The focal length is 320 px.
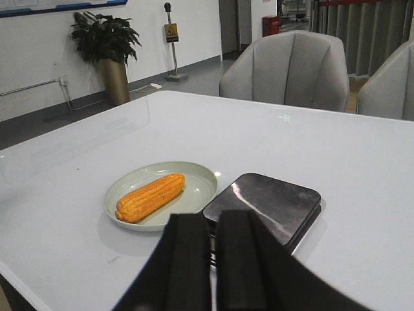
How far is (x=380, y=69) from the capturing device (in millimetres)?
1004

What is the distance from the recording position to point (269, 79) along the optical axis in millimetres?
1248

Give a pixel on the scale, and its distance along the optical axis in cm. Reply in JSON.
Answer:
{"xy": [268, 203], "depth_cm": 46.7}

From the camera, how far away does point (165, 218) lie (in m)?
0.511

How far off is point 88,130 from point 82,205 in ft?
1.312

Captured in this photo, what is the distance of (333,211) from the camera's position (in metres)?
0.494

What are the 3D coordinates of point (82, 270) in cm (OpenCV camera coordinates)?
(-16.6, 16.6, 43.7)

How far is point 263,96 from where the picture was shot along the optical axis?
1.266 m

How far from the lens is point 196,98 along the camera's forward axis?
3.646 feet

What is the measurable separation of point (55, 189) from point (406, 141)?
729 millimetres

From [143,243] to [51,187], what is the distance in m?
0.286

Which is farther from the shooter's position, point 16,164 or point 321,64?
point 321,64

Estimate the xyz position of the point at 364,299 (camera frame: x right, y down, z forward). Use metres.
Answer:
(0.176, 0.168, 0.356)

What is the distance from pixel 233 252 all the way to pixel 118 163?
65.8 centimetres

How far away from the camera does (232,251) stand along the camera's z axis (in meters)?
0.090

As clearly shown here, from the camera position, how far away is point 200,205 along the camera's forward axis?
1.737 ft

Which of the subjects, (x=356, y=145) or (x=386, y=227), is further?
(x=356, y=145)

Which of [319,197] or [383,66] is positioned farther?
[383,66]
